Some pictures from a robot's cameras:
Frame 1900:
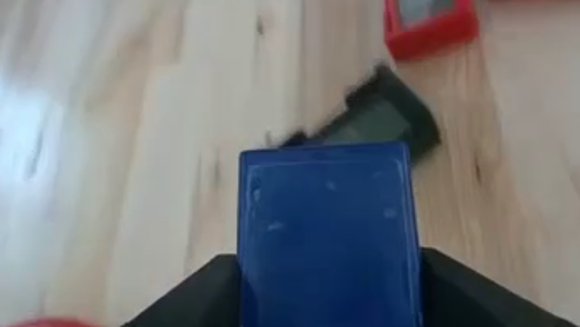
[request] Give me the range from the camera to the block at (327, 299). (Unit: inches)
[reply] 4 in
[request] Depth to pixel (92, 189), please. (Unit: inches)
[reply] 11 in
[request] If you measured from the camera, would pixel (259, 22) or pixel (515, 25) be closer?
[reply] pixel (515, 25)
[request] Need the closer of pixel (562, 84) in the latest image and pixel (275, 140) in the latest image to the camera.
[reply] pixel (562, 84) in the latest image
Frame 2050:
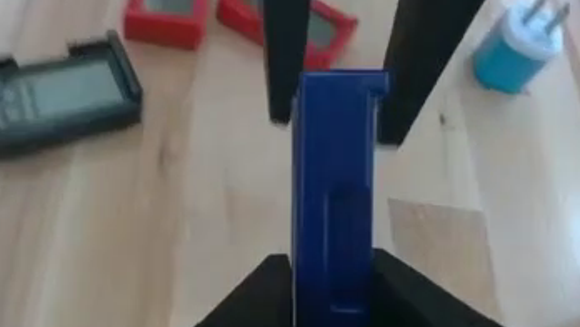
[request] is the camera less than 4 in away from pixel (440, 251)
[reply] no
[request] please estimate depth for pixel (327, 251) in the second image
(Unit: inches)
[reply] 4 in
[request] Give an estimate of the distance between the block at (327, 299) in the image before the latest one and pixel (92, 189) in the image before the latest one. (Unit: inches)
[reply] 9 in
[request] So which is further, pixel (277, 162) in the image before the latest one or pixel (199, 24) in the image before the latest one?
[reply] pixel (199, 24) in the image before the latest one
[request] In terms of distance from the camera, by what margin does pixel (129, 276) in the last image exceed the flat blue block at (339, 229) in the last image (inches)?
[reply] 4 in
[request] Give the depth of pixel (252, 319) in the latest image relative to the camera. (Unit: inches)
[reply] 3 in
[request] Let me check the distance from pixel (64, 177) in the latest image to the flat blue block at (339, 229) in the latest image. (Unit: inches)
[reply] 6 in
